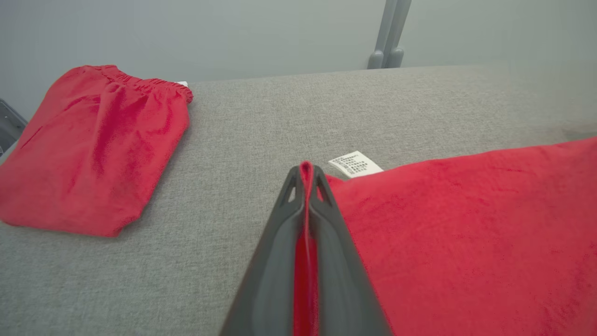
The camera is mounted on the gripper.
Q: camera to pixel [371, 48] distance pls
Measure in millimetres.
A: 557 mm
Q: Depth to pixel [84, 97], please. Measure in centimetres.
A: 20.6 cm
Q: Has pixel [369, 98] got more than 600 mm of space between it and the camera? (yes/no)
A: no
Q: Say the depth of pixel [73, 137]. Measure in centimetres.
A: 16.7 cm
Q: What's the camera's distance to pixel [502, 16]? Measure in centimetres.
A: 55.9 cm
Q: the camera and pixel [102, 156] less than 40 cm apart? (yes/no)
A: yes
